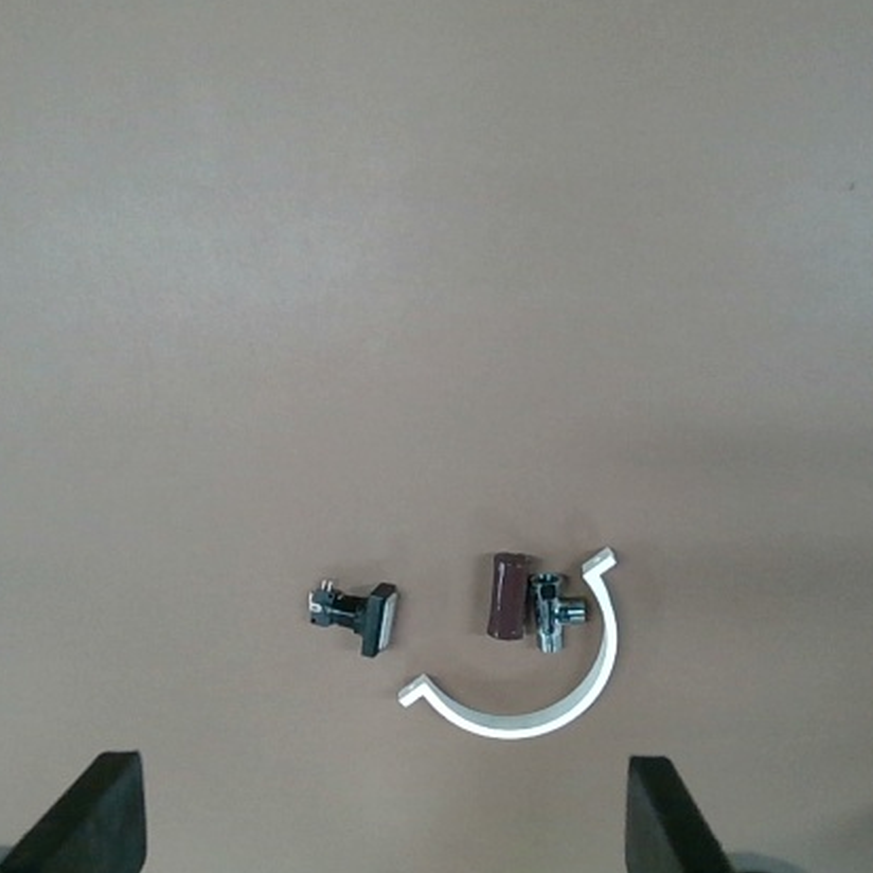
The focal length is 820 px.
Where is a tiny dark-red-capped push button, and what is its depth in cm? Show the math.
Pixel: (509, 598)
Edges: (506, 639), (513, 553)
Size in the image = √((513 − 506)² + (639 − 553)²) = 86 px
Actual size ≈ 6.5 cm
Distance = focal length × actual size ÷ size in the image = 820 × 6.5 ÷ 86 = 62.0 cm
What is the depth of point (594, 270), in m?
0.58
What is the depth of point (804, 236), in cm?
57.1
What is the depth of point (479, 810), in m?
0.67
